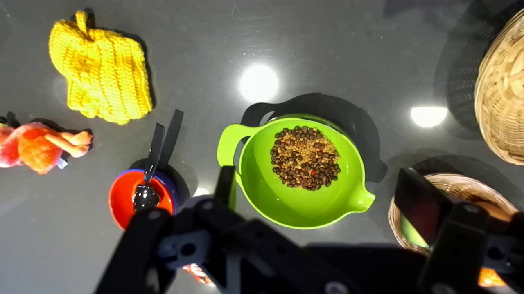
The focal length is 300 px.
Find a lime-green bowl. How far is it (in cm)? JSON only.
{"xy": [303, 209], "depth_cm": 51.6}
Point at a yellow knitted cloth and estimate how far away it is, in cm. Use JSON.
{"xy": [97, 57], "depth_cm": 50.0}
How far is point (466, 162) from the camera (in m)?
0.476
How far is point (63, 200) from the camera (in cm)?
68.7
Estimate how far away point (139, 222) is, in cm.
10.2
